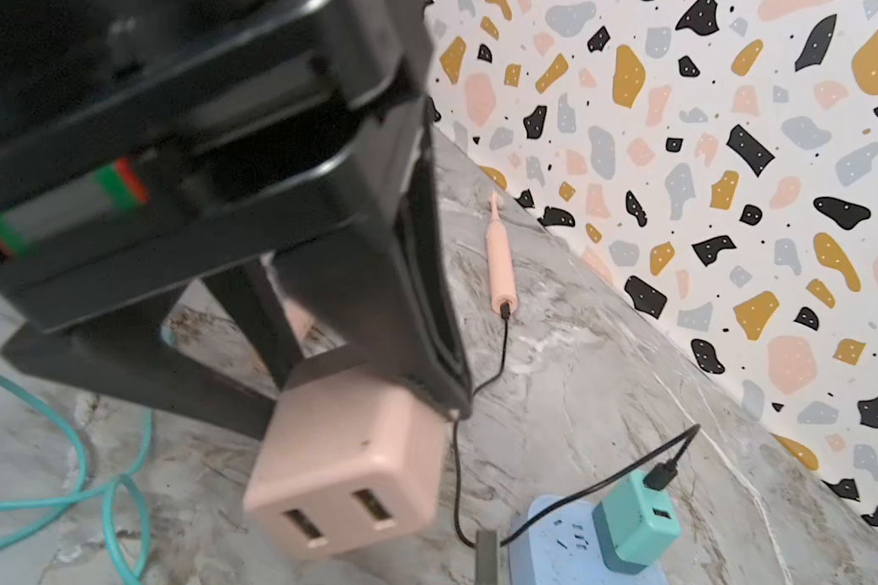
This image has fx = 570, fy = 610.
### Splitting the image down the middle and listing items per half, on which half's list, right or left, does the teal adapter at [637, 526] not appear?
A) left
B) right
A

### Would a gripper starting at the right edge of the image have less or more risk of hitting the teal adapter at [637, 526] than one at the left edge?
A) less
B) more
B

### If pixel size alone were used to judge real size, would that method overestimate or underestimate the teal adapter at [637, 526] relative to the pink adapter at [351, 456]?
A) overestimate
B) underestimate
B

